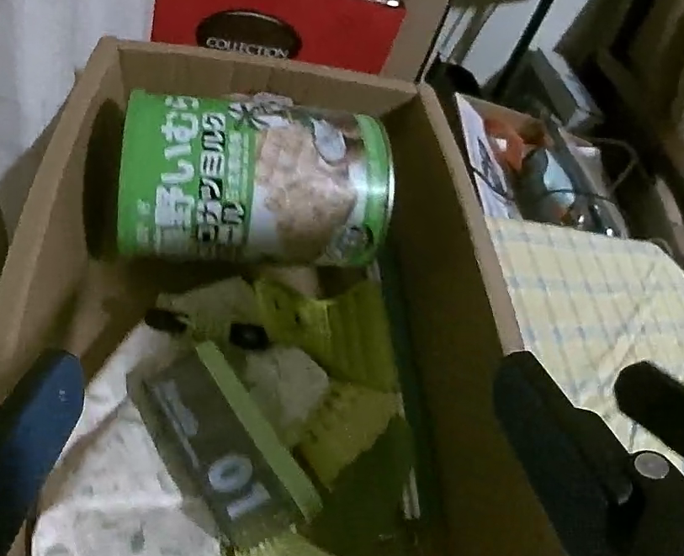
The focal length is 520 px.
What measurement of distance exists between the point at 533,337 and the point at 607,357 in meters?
0.079

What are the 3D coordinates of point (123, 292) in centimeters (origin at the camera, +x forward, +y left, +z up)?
(28.9, 12.9, -1.1)

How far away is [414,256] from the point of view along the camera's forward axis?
0.335 m

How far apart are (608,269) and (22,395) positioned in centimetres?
48.9

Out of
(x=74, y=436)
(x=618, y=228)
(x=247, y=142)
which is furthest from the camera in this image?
(x=618, y=228)

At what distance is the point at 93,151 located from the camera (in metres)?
0.268

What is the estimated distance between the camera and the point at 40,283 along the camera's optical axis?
0.198m

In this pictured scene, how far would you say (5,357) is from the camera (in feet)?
0.542

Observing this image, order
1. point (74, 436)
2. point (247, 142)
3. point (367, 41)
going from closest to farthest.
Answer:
point (74, 436)
point (247, 142)
point (367, 41)

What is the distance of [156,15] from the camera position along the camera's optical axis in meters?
0.466

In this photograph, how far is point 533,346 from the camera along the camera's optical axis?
37.1cm

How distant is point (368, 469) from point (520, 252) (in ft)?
0.791

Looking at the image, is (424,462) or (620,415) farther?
(620,415)

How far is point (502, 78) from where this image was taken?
1009mm

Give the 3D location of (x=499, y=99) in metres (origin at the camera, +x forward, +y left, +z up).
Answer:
(1.042, -0.348, 0.374)

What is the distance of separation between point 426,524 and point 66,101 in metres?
0.313

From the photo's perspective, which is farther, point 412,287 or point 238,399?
point 412,287

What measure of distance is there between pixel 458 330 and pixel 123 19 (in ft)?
1.088

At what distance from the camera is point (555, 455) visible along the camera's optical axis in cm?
8.4

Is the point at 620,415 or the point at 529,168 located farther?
the point at 529,168

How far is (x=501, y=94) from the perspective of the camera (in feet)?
3.397

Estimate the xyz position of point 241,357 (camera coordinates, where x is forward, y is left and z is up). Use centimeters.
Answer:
(26.0, 5.1, -4.1)

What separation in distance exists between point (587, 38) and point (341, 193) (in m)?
1.063
